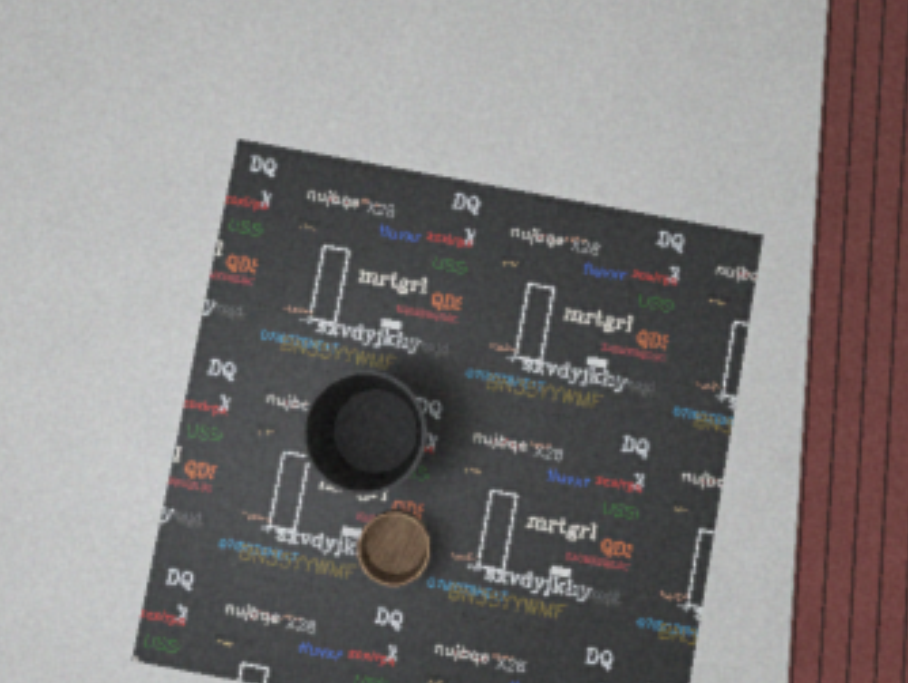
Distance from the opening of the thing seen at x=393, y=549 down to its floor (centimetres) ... 5
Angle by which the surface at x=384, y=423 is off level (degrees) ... 0
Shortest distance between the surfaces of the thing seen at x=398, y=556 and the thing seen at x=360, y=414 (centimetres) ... 2
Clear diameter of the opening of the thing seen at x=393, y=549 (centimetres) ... 5
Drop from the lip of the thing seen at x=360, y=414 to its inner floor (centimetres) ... 13
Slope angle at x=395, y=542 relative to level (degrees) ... 0
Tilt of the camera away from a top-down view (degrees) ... 4
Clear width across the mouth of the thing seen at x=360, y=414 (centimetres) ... 8
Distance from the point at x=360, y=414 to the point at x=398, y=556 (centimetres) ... 12
